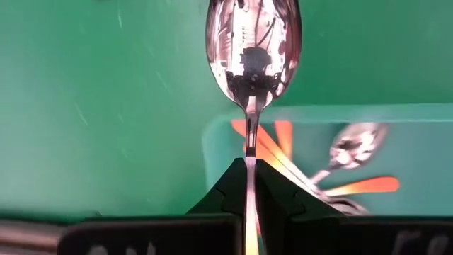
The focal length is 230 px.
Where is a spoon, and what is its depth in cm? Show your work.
Position in the image: (356, 144)
Endpoints: (334, 141), (364, 164)
Apparent span = √((364 - 334)² + (164 - 141)²) = 38 px
Actual span ≈ 3.7 cm
Distance from the camera = focal length · actual span / apparent span = 230 · 3.7 / 38 = 22.4 cm
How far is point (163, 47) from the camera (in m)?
0.22
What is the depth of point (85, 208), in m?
0.31
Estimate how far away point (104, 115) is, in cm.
26.1
